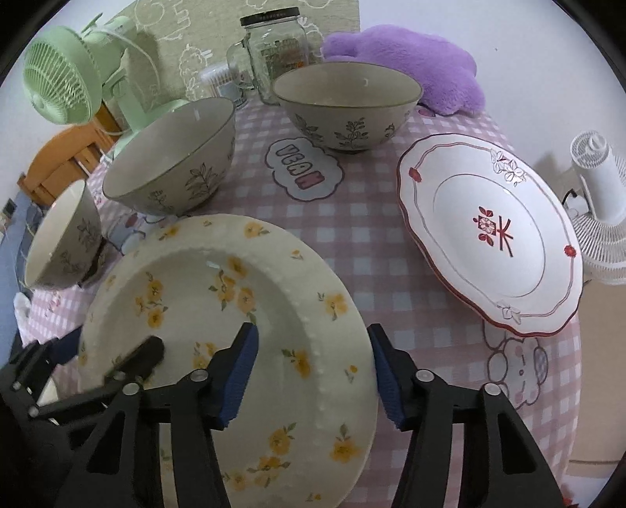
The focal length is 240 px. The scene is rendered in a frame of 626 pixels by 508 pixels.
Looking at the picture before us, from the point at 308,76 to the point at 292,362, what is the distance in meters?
0.243

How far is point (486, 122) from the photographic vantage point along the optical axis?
0.744 ft

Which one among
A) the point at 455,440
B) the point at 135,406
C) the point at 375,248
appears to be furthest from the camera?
the point at 375,248

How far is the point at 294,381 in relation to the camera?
110 millimetres

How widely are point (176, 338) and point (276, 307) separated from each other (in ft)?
0.251

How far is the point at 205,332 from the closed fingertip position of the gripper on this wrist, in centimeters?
6.7

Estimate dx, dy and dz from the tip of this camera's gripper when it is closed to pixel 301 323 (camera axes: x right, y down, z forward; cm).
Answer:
(-0.6, -1.1, -2.0)

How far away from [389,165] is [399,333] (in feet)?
0.477

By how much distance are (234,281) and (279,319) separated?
0.038 metres

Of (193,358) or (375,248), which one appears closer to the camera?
(193,358)

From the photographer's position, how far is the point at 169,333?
0.453 ft

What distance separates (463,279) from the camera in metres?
0.111

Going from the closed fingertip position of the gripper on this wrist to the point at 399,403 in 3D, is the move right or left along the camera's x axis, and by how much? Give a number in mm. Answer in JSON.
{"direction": "right", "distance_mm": 28}

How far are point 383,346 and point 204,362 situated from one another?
104mm

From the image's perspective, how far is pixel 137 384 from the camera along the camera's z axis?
6.4 cm

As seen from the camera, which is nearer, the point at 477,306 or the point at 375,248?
the point at 477,306

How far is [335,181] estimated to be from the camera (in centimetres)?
19.0

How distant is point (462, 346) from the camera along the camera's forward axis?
122mm

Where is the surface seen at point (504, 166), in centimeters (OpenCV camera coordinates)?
(17.9, -9.5, 15.5)

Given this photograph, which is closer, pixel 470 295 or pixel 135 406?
pixel 135 406

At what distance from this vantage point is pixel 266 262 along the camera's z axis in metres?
0.125

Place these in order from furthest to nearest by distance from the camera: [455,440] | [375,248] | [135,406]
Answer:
[375,248] → [455,440] → [135,406]

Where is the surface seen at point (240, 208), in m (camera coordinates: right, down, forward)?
(-0.058, -0.049, 0.189)

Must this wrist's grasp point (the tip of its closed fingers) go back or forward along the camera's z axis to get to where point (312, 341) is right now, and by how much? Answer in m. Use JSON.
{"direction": "back", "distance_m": 0.024}

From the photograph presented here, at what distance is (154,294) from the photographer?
14.2 centimetres

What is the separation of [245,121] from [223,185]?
4.80 inches

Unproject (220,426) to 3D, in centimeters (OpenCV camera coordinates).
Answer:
(-2.9, 5.1, 6.2)
